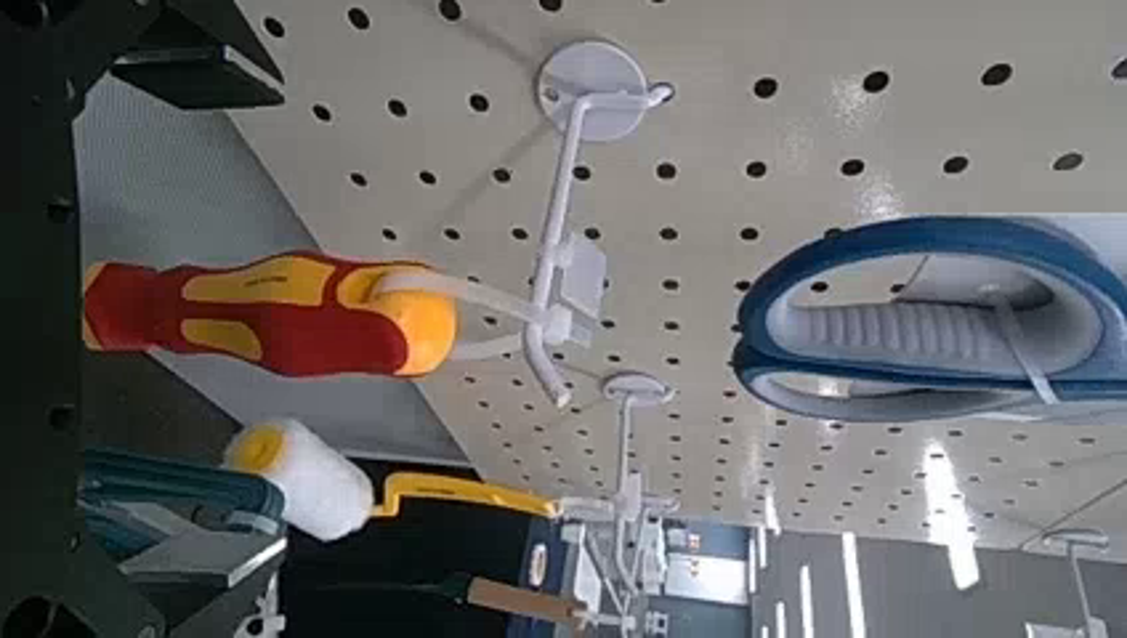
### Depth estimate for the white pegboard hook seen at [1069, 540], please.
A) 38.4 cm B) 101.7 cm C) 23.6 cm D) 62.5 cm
A)

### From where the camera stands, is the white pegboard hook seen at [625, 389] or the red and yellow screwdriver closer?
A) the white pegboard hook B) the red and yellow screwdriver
B)

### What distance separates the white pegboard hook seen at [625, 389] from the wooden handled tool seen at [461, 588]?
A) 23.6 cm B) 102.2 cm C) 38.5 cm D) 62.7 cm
A)

